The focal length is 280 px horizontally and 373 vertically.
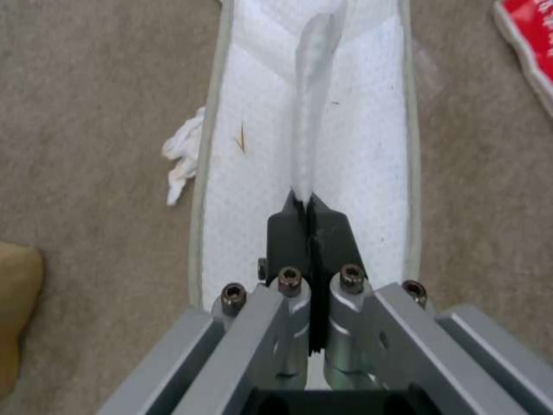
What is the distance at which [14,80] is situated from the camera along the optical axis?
0.284 metres

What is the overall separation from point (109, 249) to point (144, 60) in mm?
159

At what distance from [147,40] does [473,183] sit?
38.2cm

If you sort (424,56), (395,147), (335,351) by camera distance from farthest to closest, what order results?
1. (424,56)
2. (395,147)
3. (335,351)

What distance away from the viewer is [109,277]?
24.3 centimetres

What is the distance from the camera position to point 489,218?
0.977 ft

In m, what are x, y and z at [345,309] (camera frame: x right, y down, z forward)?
(0.021, 0.024, 0.087)

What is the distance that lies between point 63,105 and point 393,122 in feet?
1.027

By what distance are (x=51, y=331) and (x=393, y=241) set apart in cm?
27.0

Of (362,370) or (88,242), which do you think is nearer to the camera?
(362,370)

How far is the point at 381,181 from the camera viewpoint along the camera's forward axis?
0.166 m

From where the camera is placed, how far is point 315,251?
10.4 cm

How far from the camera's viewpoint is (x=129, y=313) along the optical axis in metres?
0.237

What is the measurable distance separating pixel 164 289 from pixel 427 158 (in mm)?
290

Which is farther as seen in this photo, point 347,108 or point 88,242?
point 88,242

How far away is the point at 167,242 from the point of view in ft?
0.837

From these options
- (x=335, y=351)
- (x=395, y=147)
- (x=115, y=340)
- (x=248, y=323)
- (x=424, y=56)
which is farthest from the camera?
(x=424, y=56)

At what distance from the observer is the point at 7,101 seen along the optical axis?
0.910 feet

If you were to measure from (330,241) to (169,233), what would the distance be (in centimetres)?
19.4

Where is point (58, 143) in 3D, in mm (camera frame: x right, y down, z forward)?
(-215, -47, 271)

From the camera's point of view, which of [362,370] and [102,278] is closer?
[362,370]

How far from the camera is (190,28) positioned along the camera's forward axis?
1.050 ft

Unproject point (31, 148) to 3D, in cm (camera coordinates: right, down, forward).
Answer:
(-23.8, -4.3, 26.7)
